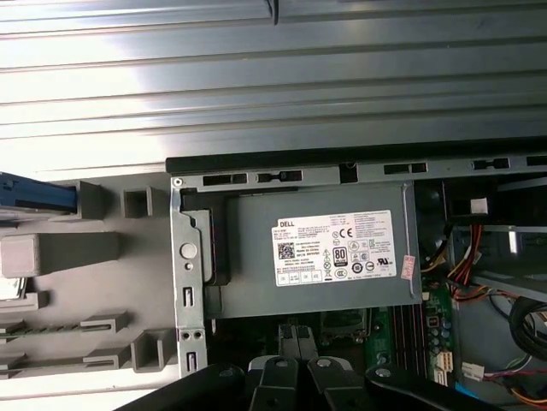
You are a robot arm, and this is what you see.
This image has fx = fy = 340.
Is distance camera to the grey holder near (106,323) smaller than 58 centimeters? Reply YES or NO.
YES
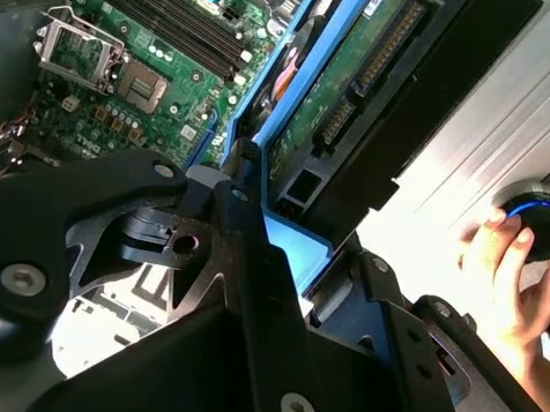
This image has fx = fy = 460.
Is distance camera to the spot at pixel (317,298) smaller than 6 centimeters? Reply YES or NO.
NO
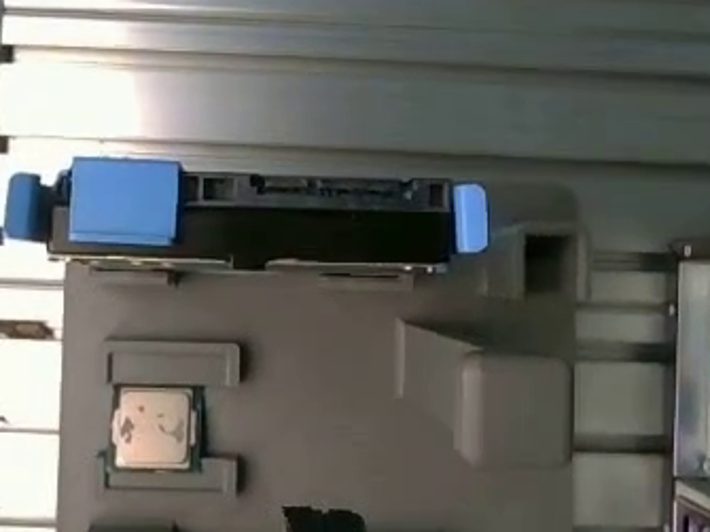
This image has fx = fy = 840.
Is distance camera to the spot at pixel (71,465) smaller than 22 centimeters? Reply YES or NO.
NO
